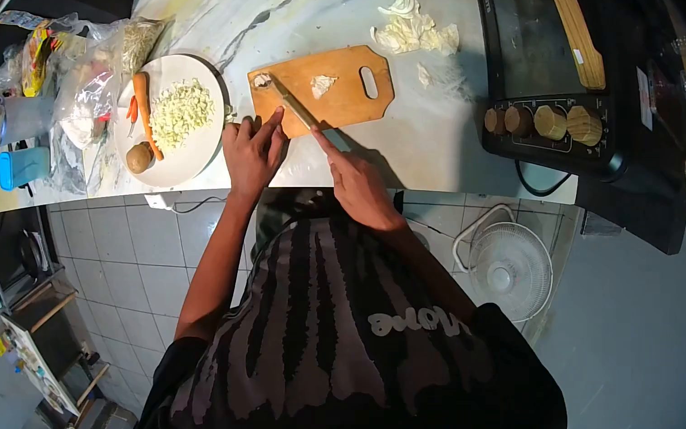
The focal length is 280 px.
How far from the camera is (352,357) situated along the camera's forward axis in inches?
7.78

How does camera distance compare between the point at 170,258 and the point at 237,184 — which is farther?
the point at 170,258

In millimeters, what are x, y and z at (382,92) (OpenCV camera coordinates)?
(69, -205, 437)

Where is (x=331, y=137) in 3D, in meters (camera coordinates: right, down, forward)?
(-0.018, -0.131, 0.463)

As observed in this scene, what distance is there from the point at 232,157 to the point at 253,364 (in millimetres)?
325

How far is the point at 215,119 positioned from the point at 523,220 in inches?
67.59

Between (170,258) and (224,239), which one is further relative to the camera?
(170,258)

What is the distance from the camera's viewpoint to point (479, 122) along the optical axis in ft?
1.528

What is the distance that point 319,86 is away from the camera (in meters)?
0.423

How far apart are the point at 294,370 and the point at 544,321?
2123mm

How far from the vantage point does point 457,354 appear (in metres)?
0.199

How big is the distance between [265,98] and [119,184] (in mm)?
371

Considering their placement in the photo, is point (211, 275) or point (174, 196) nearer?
point (211, 275)

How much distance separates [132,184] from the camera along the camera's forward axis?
459 mm

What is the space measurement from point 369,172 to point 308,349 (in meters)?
0.265

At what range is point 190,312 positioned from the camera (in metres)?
0.361

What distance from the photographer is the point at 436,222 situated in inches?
58.92

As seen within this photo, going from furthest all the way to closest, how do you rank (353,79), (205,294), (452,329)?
(353,79)
(205,294)
(452,329)

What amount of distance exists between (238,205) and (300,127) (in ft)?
0.538

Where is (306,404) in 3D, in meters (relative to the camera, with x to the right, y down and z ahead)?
(-0.023, 0.133, 0.162)

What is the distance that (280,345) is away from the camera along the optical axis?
217mm

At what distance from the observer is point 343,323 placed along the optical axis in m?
0.237

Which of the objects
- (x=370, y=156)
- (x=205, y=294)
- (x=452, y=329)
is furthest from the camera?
(x=370, y=156)
